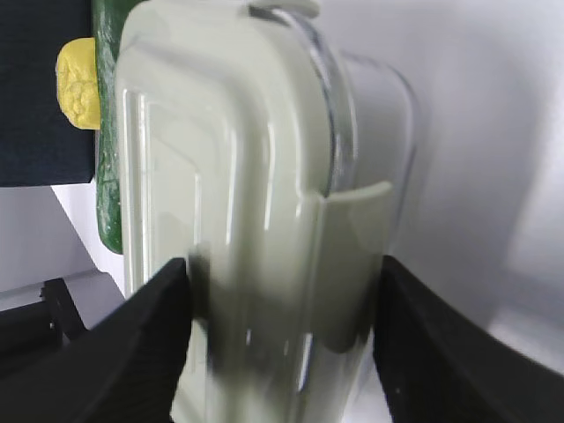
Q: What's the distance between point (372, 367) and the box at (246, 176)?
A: roughly 4.2 inches
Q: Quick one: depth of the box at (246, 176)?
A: Approximately 3.5 inches.
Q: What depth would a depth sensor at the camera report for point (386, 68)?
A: It's 5.2 inches away.
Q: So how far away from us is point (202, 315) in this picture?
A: 4.6 inches, roughly.
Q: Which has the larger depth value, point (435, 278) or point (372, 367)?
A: Point (372, 367) is further.
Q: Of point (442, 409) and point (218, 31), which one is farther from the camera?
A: Point (218, 31) is the more distant one.
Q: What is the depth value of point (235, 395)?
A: 4.4 inches.
